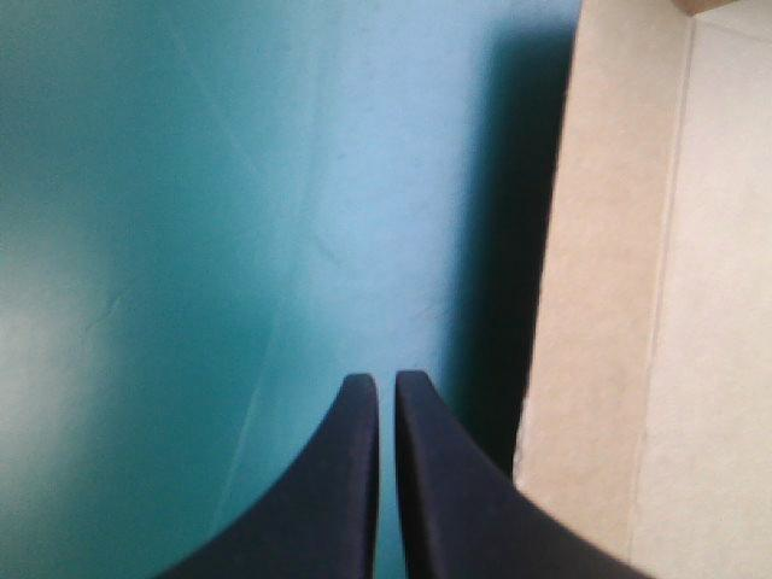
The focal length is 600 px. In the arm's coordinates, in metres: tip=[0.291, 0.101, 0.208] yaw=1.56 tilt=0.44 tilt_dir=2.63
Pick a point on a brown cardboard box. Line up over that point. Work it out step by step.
Brown cardboard box: pixel (644, 437)
Spot straight below the gripper: (314, 342)
Error right in the picture ≈ 0.161 m
Error up in the picture ≈ -0.055 m
Picture right, in the arm's axes = (cos(yaw), sin(yaw)) = (cos(1.56), sin(1.56)) = (0.011, 1.000)
Picture up, in the arm's axes = (-sin(yaw), cos(yaw)) = (-1.000, 0.011)
Move = error right * picture right + error up * picture up = 0.161 * (0.011, 1.000) + (-0.055) * (-1.000, 0.011) = (0.057, 0.160) m
Target = tip + move = (0.291, 0.101) + (0.057, 0.160) = (0.348, 0.261) m
Length of the move = sqrt(0.057^2 + 0.160^2) = 0.170 m
Lined up before moving (within 0.02 m)? 0.170 >= 0.02, so no
